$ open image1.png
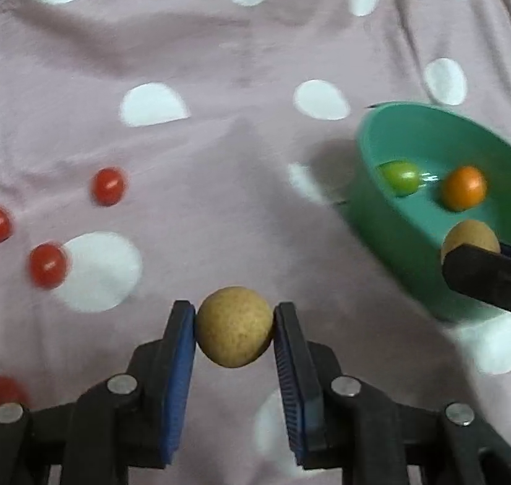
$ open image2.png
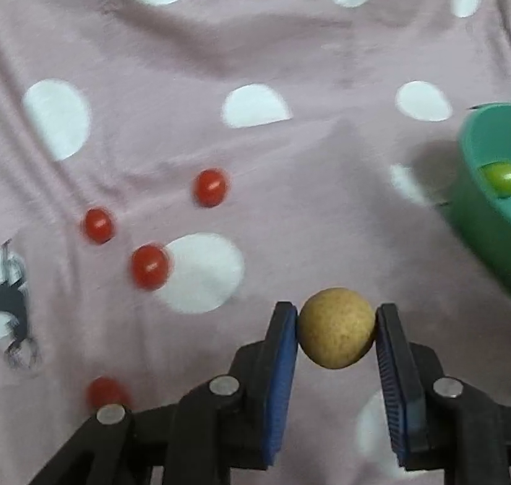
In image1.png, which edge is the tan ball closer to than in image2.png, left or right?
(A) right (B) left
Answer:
B
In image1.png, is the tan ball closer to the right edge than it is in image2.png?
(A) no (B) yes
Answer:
A
